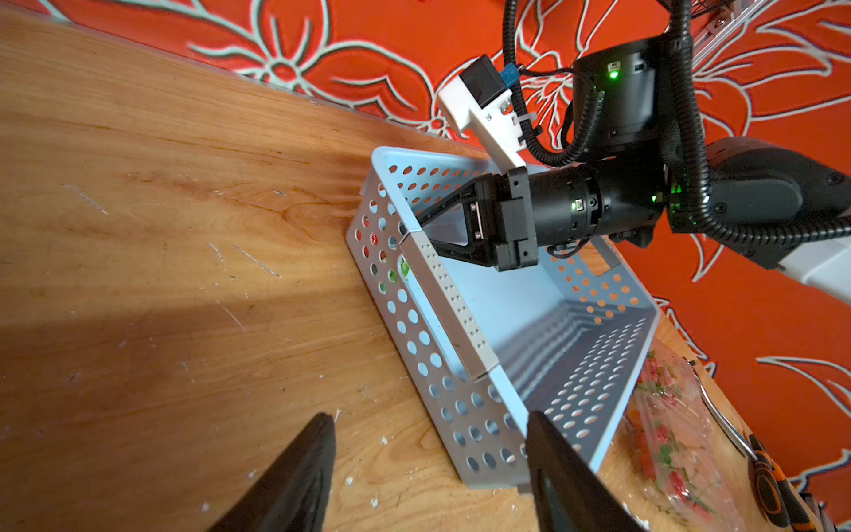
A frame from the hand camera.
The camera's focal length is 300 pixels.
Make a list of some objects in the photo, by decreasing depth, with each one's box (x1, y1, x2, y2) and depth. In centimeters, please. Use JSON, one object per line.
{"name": "scissors", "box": [688, 361, 817, 532], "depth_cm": 38.7}
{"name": "clear plastic bag", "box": [625, 340, 744, 532], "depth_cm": 30.9}
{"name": "light blue plastic basket", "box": [347, 147, 660, 489], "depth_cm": 14.8}

